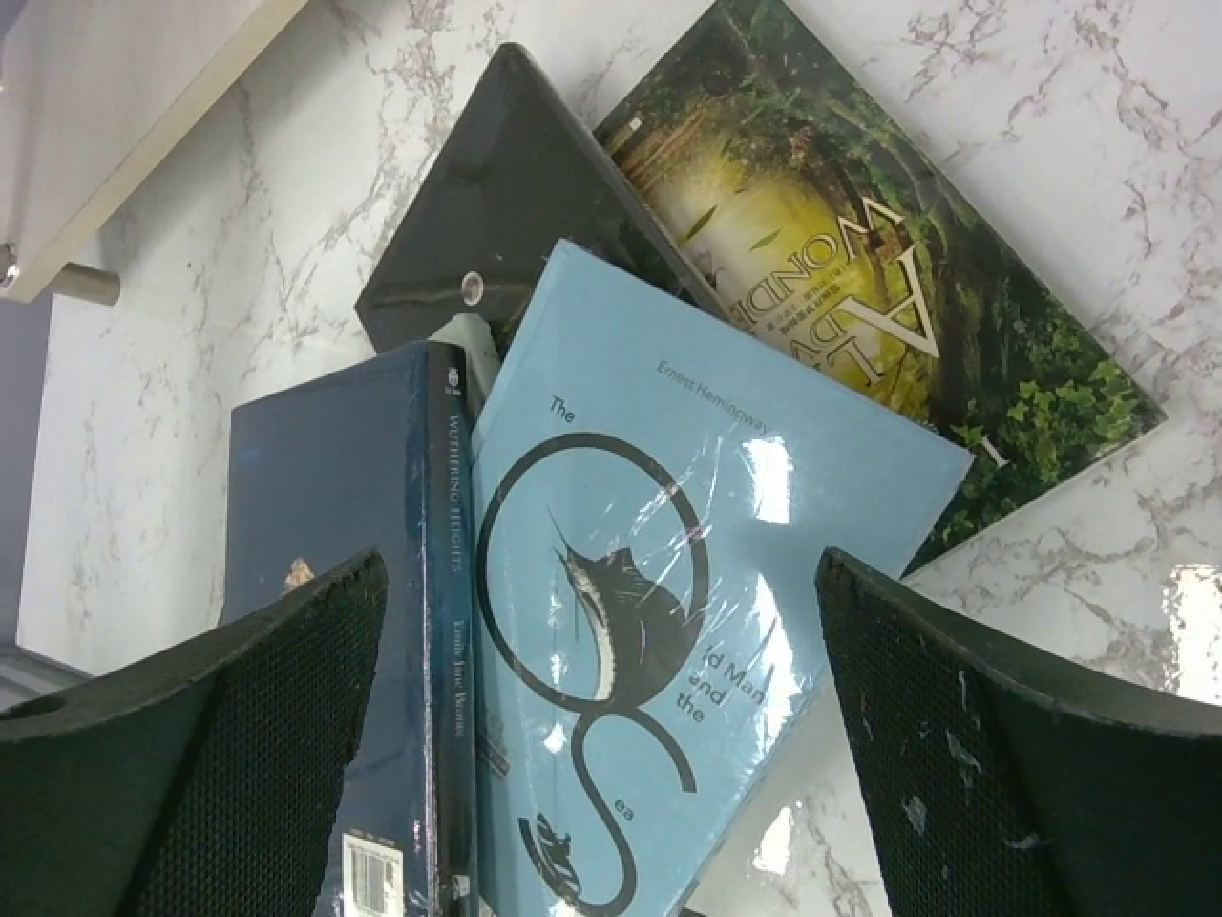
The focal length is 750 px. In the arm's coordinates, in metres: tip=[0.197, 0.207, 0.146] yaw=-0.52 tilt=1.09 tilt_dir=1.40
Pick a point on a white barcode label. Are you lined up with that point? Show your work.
White barcode label: pixel (371, 864)
Where the gripper would land if lowered vertically: (750, 559)
Gap right in the image ≈ -0.132 m
Gap up in the image ≈ -0.104 m
Image right, in the arm's axes = (cos(yaw), sin(yaw)) = (cos(-0.52), sin(-0.52)) = (0.868, -0.497)
Image up, in the arm's axes = (-sin(yaw), cos(yaw)) = (0.497, 0.868)
Move = gap right × image right + gap up × image up = -0.132 × (0.868, -0.497) + (-0.104) × (0.497, 0.868) = (-0.166, -0.025) m
Goal = tip + move = (0.197, 0.207) + (-0.166, -0.025) = (0.031, 0.182) m
Distance to move = √((-0.166)² + (-0.025)²) = 0.168 m
Lined up (within 0.02 m)? 0.168 ≥ 0.02, so no
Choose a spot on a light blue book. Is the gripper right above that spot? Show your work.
Light blue book: pixel (673, 472)
Where the gripper would land if lowered vertically: (750, 559)
Gap right in the image ≈ -0.023 m
Gap up in the image ≈ 0.026 m
Image right, in the arm's axes = (cos(yaw), sin(yaw)) = (cos(-0.52), sin(-0.52)) = (0.868, -0.497)
Image up, in the arm's axes = (-sin(yaw), cos(yaw)) = (0.497, 0.868)
Move = gap right × image right + gap up × image up = -0.023 × (0.868, -0.497) + 0.026 × (0.497, 0.868) = (-0.007, 0.034) m
Goal = tip + move = (0.197, 0.207) + (-0.007, 0.034) = (0.190, 0.241) m
Distance to move = √((-0.007)² + 0.034²) = 0.035 m
Lined up (within 0.02 m)? 0.035 ≥ 0.02, so no
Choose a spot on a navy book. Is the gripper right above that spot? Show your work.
Navy book: pixel (350, 463)
Where the gripper would land if lowered vertically: (750, 559)
Gap right in the image ≈ -0.151 m
Gap up in the image ≈ 0.037 m
Image right, in the arm's axes = (cos(yaw), sin(yaw)) = (cos(-0.52), sin(-0.52)) = (0.868, -0.497)
Image up, in the arm's axes = (-sin(yaw), cos(yaw)) = (0.497, 0.868)
Move = gap right × image right + gap up × image up = -0.151 × (0.868, -0.497) + 0.037 × (0.497, 0.868) = (-0.113, 0.107) m
Goal = tip + move = (0.197, 0.207) + (-0.113, 0.107) = (0.084, 0.314) m
Distance to move = √((-0.113)² + 0.107²) = 0.156 m
Lined up (within 0.02 m)? 0.156 ≥ 0.02, so no
